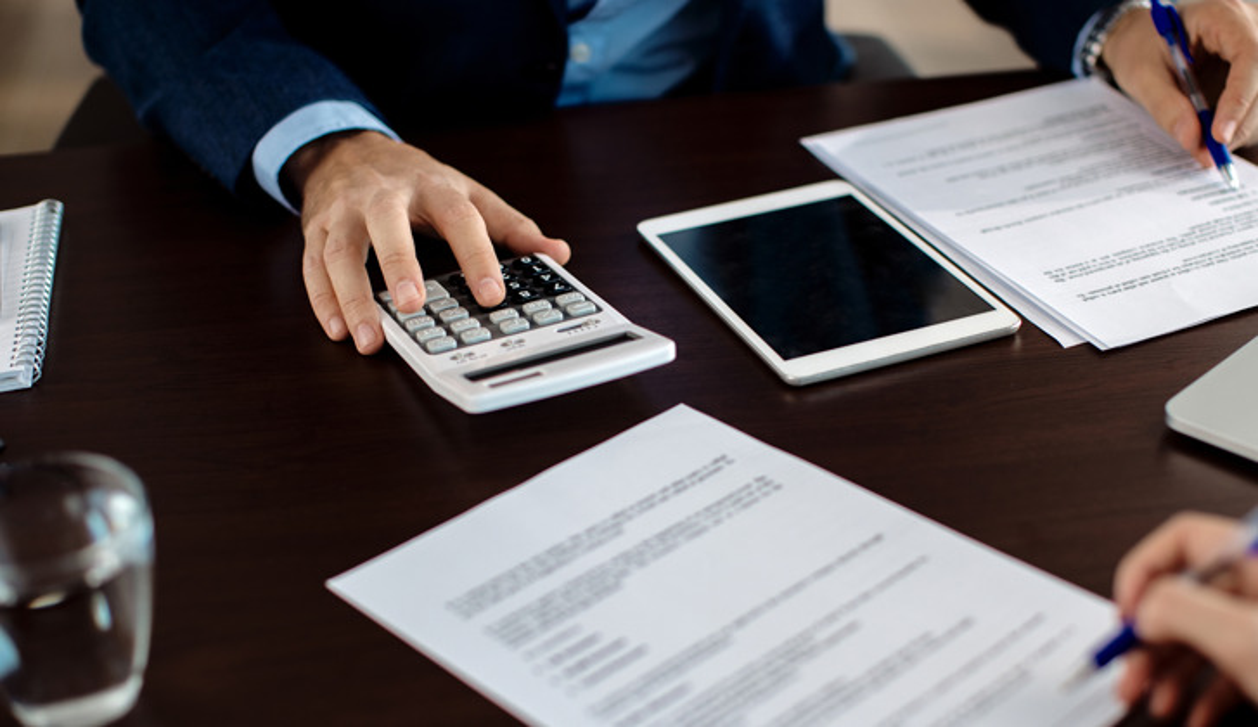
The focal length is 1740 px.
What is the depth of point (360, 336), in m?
0.91
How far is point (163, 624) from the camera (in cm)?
74.5
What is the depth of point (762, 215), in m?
1.01
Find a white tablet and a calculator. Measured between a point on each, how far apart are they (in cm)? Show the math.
White tablet: pixel (826, 283), depth ~ 93.7 cm
Calculator: pixel (516, 338), depth ~ 88.0 cm
Offset in the image plane ~ 16.6 cm
Depth offset = 93.7 - 88.0 = 5.7 cm
Distance = sqrt(offset in the image plane**2 + depth offset**2) = sqrt(16.6**2 + 5.7**2) = 17.6 cm
